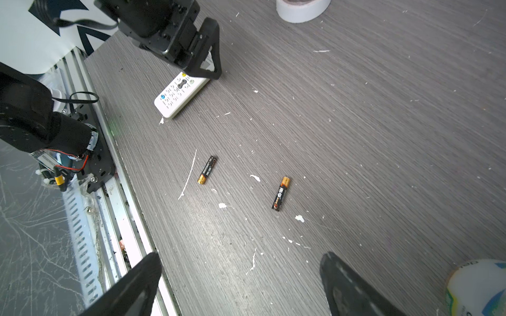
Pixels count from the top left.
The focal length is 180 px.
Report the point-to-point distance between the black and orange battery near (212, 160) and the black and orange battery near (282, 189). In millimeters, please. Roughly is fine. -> 111mm
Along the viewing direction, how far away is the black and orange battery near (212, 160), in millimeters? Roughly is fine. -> 271mm
